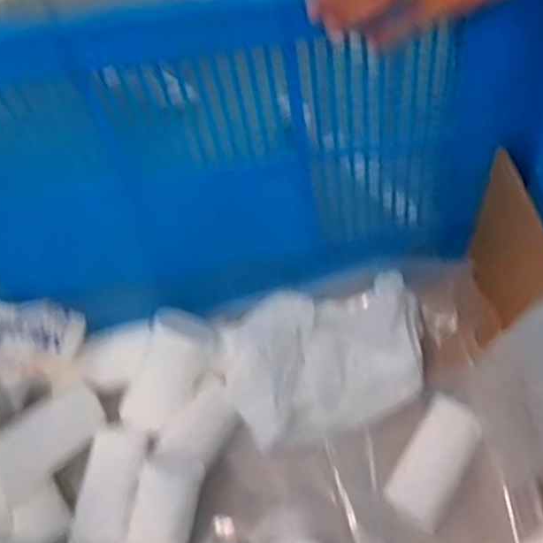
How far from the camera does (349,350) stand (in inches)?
30.56

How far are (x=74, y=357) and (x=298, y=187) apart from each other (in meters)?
0.326

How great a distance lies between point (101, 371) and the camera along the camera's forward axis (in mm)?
811

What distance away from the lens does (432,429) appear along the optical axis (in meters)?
0.732

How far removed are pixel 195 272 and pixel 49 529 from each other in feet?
1.027

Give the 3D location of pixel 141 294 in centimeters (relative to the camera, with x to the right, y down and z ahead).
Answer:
(-14.7, 2.4, 79.8)

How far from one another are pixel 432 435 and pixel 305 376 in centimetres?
15.9

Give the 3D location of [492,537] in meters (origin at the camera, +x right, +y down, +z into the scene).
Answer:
(0.237, 0.283, 0.731)

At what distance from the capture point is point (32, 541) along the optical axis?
77.1cm

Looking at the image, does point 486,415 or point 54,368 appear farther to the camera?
point 54,368

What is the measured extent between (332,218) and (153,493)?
1.100ft

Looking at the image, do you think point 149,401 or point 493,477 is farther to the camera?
point 149,401

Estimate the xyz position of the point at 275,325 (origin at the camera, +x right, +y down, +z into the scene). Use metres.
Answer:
(0.006, 0.061, 0.794)

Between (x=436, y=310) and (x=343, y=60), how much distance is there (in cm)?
39.1

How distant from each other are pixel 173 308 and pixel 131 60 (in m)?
0.359

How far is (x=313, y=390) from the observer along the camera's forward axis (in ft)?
2.613

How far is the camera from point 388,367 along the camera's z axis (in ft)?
2.519

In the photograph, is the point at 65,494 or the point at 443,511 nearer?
the point at 443,511

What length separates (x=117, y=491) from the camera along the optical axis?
2.584 ft

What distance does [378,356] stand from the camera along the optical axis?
30.30 inches

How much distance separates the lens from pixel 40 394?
82.2cm
